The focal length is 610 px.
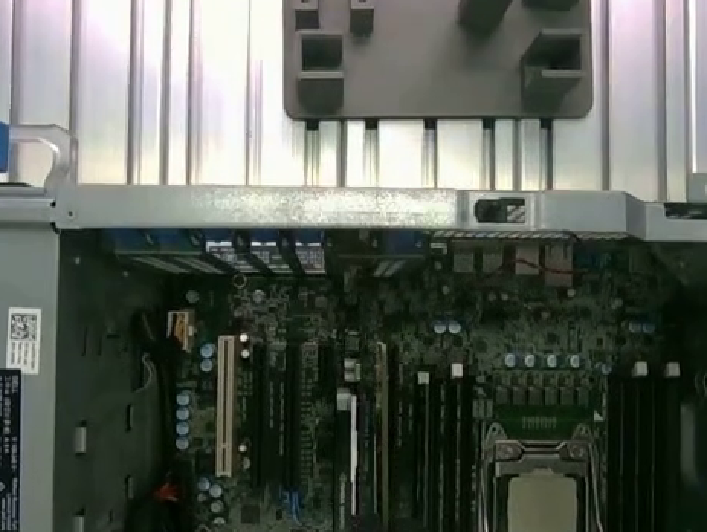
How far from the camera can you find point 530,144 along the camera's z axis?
417mm

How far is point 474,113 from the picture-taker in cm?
41.3

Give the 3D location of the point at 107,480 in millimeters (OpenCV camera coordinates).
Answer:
(-120, 105, 285)

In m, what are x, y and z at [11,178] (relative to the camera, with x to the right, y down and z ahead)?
(-0.226, -0.058, 0.400)

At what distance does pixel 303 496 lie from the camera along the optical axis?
36.8cm

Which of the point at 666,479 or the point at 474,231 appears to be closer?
the point at 474,231

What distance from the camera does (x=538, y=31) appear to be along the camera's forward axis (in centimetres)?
41.9

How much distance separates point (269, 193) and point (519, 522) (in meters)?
0.27

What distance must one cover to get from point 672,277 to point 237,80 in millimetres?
315

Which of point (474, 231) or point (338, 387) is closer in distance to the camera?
point (474, 231)

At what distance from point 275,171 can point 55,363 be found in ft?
0.70

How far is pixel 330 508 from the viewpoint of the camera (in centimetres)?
36.8

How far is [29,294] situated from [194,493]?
18.3cm

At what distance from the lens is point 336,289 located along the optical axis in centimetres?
38.6

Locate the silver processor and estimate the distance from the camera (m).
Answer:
(542, 506), 0.366 m

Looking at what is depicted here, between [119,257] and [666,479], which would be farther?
[666,479]

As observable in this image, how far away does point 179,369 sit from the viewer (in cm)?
37.6

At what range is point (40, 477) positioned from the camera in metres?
0.23
